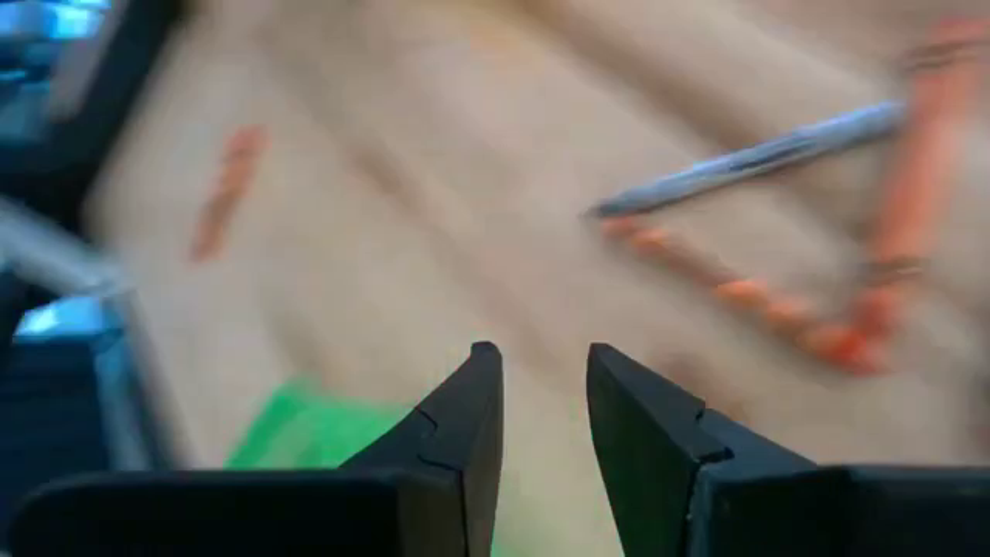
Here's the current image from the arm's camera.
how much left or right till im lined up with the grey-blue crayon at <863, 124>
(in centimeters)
Right by 9.4 centimeters.
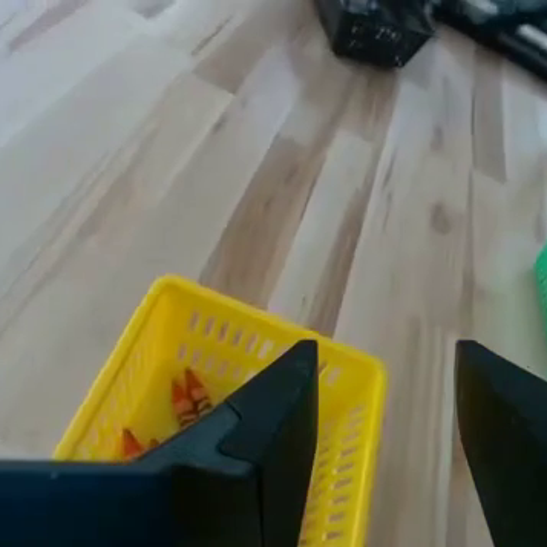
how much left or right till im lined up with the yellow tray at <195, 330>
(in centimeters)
Left by 8.3 centimeters.
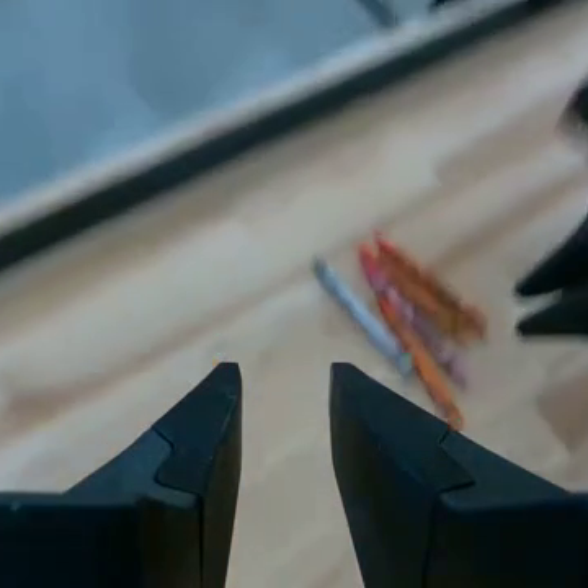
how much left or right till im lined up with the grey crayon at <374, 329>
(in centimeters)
Right by 7.3 centimeters.
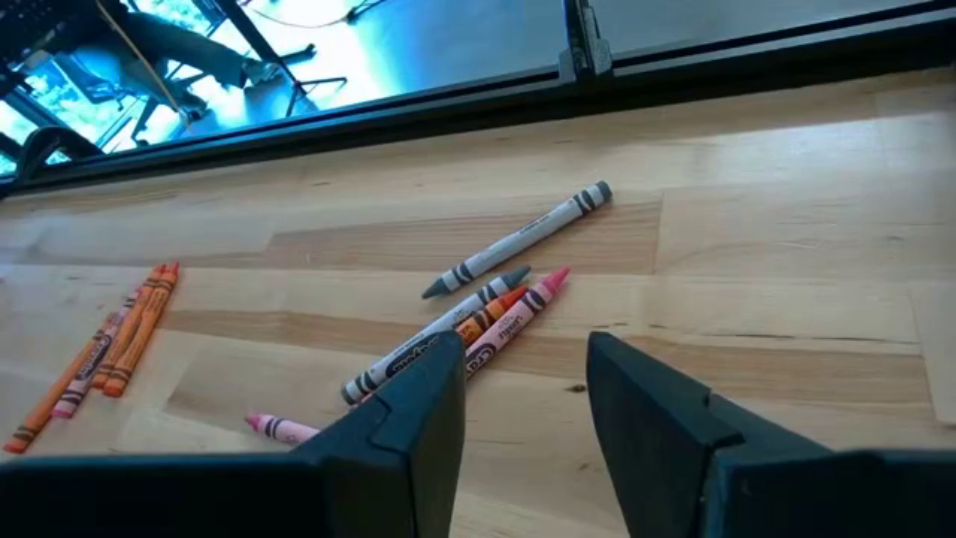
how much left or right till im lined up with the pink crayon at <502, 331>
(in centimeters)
Left by 0.5 centimeters.
